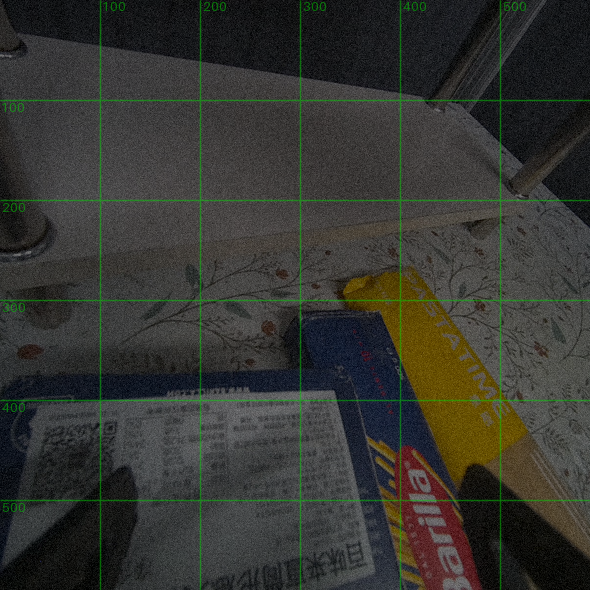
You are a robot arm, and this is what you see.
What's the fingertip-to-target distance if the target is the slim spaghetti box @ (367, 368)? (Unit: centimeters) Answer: ~12.7 centimeters
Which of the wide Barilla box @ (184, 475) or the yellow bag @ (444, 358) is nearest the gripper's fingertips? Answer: the wide Barilla box
